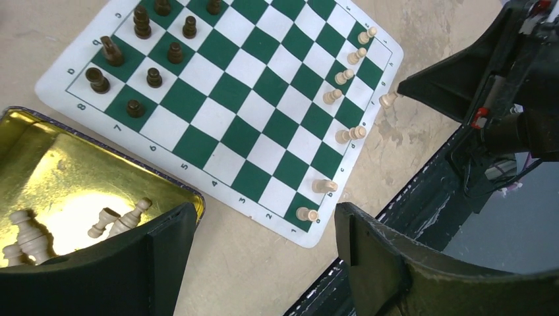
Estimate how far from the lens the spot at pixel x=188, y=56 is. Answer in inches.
12.3
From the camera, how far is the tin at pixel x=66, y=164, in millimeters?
259
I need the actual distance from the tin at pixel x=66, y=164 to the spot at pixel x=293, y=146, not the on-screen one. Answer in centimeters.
23.3
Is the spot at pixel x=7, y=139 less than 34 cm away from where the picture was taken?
yes
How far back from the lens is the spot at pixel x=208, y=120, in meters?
0.314
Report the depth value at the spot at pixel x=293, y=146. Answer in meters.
0.351
